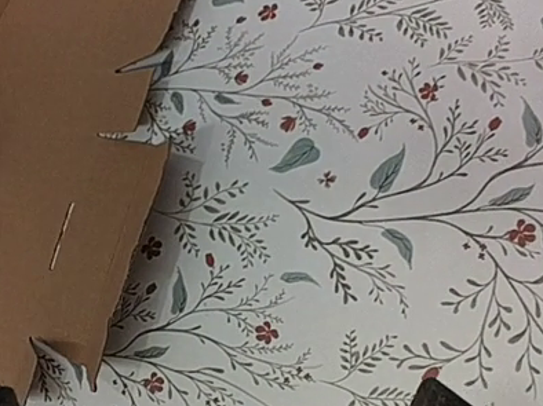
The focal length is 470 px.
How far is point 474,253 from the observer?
252 millimetres

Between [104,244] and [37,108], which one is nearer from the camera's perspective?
[104,244]

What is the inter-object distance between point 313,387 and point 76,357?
181mm

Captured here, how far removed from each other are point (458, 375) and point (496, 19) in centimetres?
22.6

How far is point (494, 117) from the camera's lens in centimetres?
26.7

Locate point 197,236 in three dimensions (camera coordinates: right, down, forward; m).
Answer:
(-0.050, 0.023, 0.316)

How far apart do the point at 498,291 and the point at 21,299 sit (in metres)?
0.361

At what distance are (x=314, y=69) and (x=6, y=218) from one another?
308mm

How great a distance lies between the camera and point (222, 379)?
28.3cm

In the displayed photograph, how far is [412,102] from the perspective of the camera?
28.8 cm

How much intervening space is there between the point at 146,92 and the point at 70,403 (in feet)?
0.838

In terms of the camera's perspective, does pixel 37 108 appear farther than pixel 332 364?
Yes

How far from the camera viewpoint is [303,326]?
275 millimetres

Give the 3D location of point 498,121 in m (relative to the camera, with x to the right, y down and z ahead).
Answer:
(0.141, -0.047, 0.265)

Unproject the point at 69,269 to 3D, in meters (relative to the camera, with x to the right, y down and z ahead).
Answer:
(-0.159, 0.054, 0.348)

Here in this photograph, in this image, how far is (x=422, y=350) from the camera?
0.816 feet

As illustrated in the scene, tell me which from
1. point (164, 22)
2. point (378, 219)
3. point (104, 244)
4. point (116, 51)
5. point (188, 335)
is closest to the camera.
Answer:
point (378, 219)

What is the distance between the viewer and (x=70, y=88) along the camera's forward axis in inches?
15.88

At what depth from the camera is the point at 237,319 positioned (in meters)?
0.291

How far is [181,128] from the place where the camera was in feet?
1.132

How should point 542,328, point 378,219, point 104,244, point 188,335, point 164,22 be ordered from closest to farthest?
1. point 542,328
2. point 378,219
3. point 188,335
4. point 104,244
5. point 164,22

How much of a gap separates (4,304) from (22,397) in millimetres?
88

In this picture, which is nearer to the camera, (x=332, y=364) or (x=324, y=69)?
(x=332, y=364)
